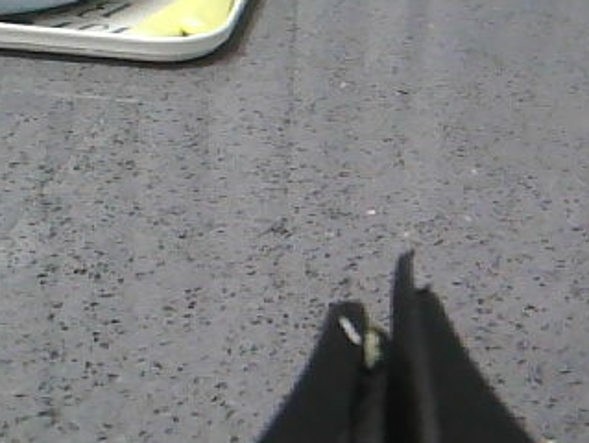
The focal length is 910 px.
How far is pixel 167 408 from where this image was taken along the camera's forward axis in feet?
0.770

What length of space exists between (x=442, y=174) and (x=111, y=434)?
166 millimetres

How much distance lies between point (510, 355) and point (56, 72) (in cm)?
25.2

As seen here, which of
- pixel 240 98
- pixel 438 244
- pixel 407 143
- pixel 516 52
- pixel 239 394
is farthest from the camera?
pixel 516 52

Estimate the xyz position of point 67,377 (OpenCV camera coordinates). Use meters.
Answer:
(-0.057, 0.039, 0.244)

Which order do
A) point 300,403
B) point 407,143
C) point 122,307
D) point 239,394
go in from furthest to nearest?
point 407,143
point 122,307
point 239,394
point 300,403

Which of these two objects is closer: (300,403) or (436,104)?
(300,403)

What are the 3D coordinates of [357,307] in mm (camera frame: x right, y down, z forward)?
(8, 10, 111)

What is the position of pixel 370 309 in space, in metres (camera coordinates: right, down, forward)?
(0.022, 0.025, 0.269)

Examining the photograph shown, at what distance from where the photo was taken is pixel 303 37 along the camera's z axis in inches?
18.38

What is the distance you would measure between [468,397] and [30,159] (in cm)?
28.0

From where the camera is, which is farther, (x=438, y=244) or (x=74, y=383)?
(x=438, y=244)

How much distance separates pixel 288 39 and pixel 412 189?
162 mm

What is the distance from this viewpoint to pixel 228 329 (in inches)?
10.24

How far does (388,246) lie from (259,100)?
4.81 inches

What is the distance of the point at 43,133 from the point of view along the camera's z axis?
35.9 centimetres

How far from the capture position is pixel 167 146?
35.3cm

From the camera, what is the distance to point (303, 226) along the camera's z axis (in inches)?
12.10

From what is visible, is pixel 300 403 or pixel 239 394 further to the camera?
pixel 239 394

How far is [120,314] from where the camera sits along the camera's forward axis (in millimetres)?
265

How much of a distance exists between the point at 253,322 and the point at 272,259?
0.104 ft

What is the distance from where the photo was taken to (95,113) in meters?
0.377

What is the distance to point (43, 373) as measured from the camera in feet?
0.803
